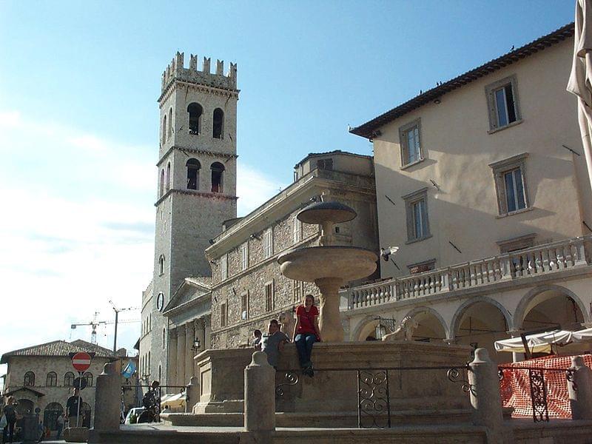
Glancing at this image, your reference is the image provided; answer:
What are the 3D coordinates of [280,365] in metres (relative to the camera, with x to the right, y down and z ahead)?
(-0.28, 2.50, 11.44)

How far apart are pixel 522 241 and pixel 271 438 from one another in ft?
61.8

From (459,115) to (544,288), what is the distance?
1012 centimetres

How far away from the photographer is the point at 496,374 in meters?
9.55

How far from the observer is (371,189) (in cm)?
3469

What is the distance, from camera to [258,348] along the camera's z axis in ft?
39.2

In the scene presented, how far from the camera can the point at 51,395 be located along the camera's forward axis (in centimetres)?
7744

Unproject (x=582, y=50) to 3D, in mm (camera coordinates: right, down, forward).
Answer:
(3868, -2317, 8867)

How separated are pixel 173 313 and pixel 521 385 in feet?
160

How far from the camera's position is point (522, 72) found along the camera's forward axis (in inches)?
1035

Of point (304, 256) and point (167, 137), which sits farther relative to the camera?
point (167, 137)

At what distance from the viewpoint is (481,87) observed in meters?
28.0

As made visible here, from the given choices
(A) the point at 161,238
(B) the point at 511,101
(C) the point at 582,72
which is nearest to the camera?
(C) the point at 582,72

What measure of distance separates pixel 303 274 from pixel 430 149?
59.7 ft

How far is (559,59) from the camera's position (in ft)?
81.5

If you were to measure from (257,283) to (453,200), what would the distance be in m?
15.9

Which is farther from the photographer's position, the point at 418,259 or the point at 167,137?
the point at 167,137

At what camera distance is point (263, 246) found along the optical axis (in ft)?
132

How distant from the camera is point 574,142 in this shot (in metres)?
24.0

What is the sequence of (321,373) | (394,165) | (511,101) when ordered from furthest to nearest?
(394,165)
(511,101)
(321,373)

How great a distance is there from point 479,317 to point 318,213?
46.7 feet

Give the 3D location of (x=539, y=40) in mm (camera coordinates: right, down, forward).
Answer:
(9281, -6936, 25031)

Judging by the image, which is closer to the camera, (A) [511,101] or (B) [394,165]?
(A) [511,101]
